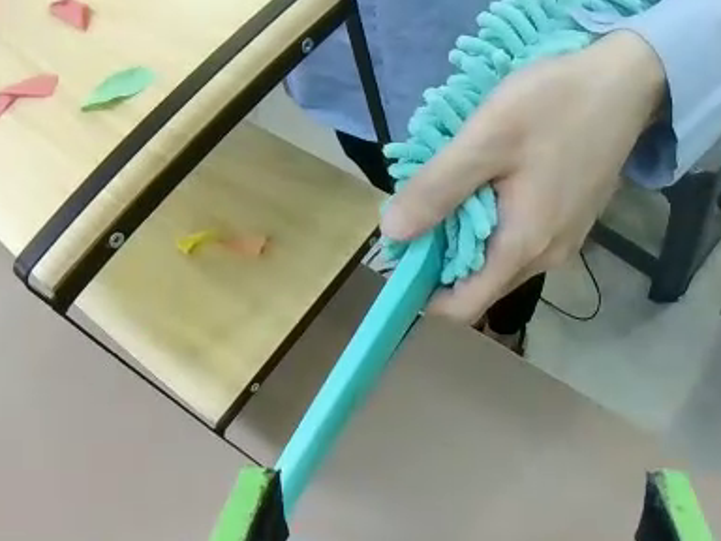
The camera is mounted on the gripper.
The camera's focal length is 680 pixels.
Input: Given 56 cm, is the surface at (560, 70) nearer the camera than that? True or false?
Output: true
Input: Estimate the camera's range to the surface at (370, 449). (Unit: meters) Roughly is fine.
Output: roughly 0.55 m
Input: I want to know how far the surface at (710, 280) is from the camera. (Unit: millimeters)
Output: roughly 1408 mm
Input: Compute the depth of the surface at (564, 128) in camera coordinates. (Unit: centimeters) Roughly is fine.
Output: roughly 26 cm
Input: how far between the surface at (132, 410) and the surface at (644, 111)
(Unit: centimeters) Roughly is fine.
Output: roughly 53 cm
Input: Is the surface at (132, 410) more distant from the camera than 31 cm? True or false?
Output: true
